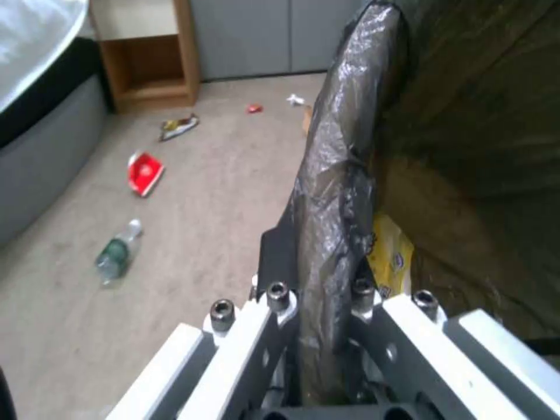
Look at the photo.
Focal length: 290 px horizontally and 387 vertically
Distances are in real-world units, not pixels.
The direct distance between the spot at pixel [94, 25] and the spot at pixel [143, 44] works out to 0.36 metres.
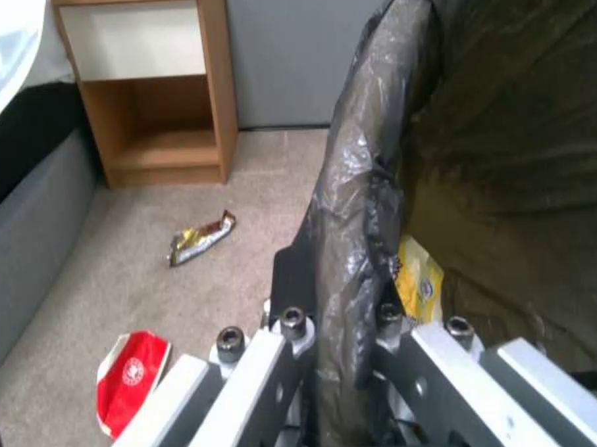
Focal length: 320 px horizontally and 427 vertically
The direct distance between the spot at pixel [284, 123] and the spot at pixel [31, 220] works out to 0.85 metres.
